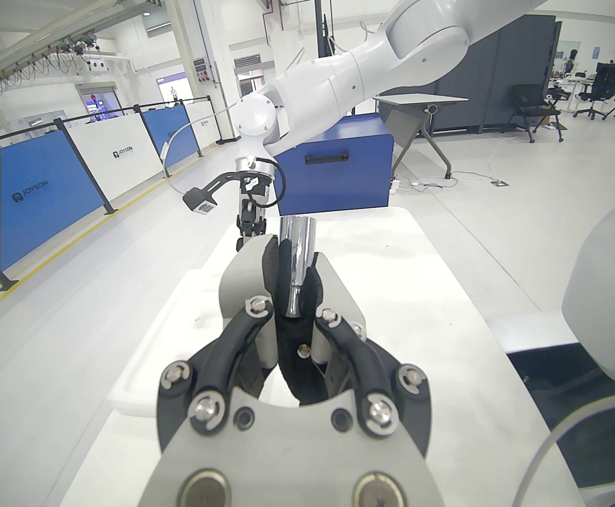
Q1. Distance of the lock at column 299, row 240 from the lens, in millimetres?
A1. Maybe 125 mm.

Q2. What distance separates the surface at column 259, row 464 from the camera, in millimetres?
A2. Roughly 50 mm from the viewpoint.

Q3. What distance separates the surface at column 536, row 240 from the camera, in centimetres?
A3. It's roughly 141.8 cm from the lens.

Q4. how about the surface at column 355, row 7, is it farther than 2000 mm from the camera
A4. Yep.

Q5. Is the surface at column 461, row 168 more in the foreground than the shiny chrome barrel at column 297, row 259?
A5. Nope.

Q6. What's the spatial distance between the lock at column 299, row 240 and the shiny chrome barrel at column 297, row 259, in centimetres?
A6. Just about 1.1 cm.

